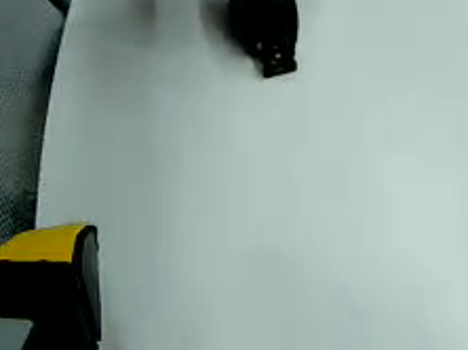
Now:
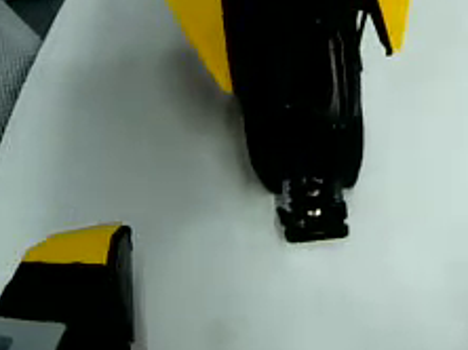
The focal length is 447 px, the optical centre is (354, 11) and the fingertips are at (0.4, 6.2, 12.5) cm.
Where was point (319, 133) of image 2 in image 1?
[273, 14]
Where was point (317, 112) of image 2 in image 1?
out of view
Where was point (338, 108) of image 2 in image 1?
out of view
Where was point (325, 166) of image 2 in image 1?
[278, 34]
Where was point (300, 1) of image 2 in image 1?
out of view
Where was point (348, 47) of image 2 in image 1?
out of view
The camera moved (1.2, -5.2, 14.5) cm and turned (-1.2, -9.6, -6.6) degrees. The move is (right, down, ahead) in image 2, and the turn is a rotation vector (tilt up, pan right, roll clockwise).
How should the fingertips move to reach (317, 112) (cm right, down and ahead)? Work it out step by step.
Match in image 1: out of view, so can't triangulate
Estimated depth ≈ 14.4 cm
Right of the camera = (x - centre x) × depth / focal length = (317 - 354) × 14.4 / 447 = -1.2 cm
Down from the camera = (y - centre y) × depth / focal length = (112 - 11) × 14.4 / 447 = 3.3 cm
From the fingertips = (right, down, depth) - fingertips = (-1.2, 3.3, 14.4) - (0.4, 6.2, 12.5) = (-1.6, -2.9, 1.9) cm
Would closing now pinch that exact spot? no
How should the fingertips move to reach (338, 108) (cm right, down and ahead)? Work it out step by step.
Match in image 1: out of view, so can't triangulate
Estimated depth ≈ 14.5 cm
Right of the camera = (x - centre x) × depth / focal length = (338 - 354) × 14.5 / 447 = -0.5 cm
Down from the camera = (y - centre y) × depth / focal length = (108 - 11) × 14.5 / 447 = 3.1 cm
From the fingertips = (right, down, depth) - fingertips = (-0.5, 3.1, 14.5) - (0.4, 6.2, 12.5) = (-0.9, -3.1, 2.0) cm
Would closing now pinch that exact spot? no
